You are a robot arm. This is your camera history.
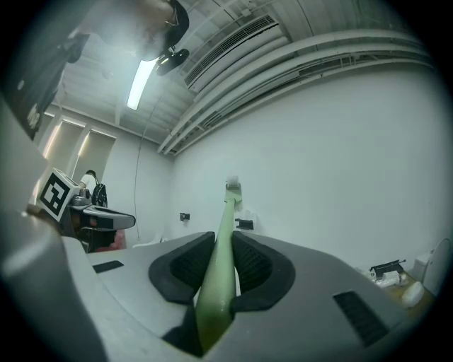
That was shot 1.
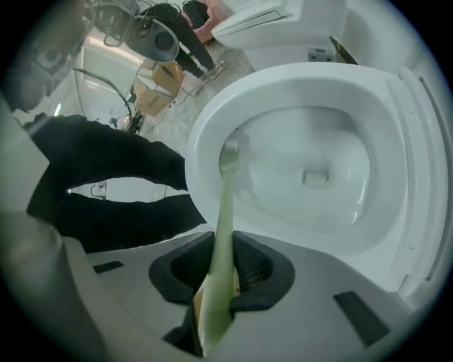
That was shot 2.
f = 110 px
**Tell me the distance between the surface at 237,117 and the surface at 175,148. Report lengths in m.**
0.99 m

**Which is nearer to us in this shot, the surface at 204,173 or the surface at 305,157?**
the surface at 204,173

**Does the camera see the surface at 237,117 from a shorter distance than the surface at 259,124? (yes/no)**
yes

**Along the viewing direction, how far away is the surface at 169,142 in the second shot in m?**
1.13 m

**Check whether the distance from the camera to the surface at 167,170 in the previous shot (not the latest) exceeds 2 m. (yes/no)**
yes

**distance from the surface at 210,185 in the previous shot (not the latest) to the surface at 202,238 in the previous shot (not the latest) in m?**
1.46 m

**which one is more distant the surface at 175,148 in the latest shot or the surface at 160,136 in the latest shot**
the surface at 160,136 in the latest shot

